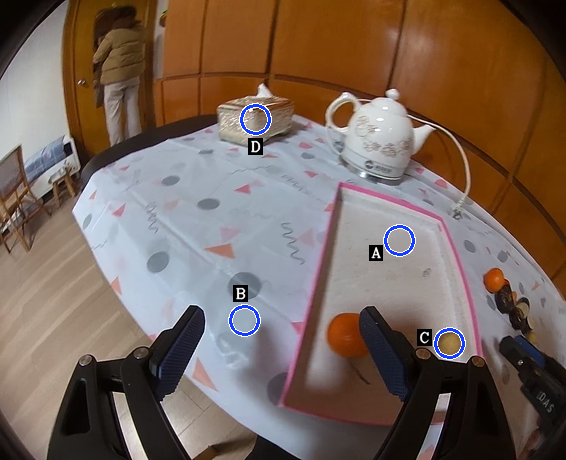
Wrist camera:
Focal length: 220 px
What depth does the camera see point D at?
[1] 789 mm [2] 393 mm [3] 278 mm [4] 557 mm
[2] 393 mm

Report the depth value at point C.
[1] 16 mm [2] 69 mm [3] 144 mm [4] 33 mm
[3] 144 mm

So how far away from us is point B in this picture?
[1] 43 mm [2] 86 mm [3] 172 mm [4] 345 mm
[3] 172 mm

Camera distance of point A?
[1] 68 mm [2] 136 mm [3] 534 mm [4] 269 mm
[4] 269 mm

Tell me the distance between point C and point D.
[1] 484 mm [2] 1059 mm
[1] 484 mm

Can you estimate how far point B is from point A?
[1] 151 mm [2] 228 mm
[2] 228 mm

